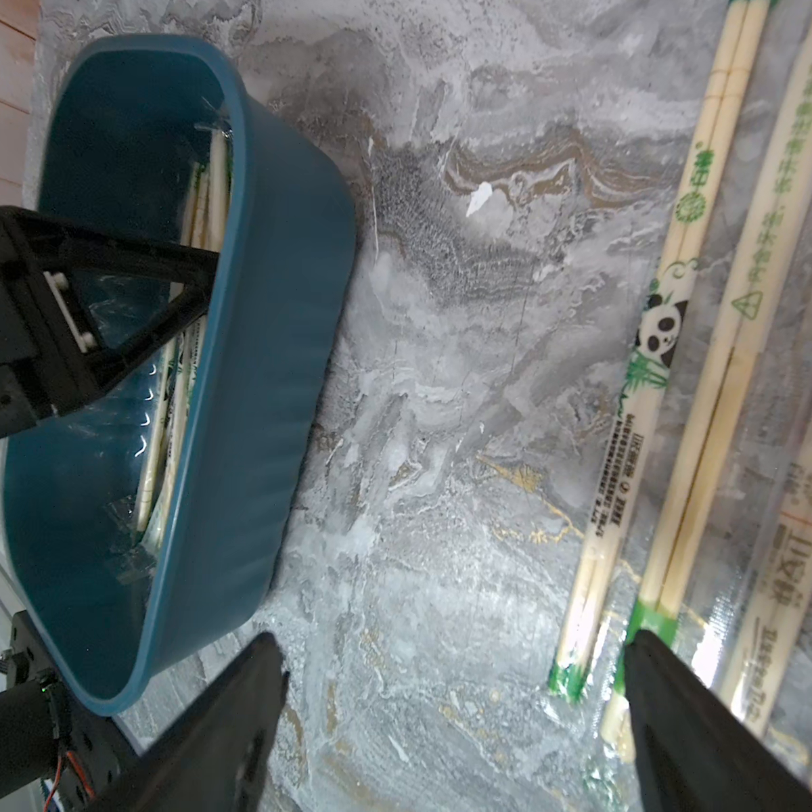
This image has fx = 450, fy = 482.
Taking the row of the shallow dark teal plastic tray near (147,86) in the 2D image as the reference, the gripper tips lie below it.
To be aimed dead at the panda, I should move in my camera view up.
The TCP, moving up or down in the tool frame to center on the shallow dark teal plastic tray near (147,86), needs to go 11.5 cm up.
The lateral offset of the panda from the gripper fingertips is 5.7 cm to the right.
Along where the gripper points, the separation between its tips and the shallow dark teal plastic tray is 17.6 cm.
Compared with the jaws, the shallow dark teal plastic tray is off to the left.
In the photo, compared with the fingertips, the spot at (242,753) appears lower.
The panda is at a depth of 13.0 cm.
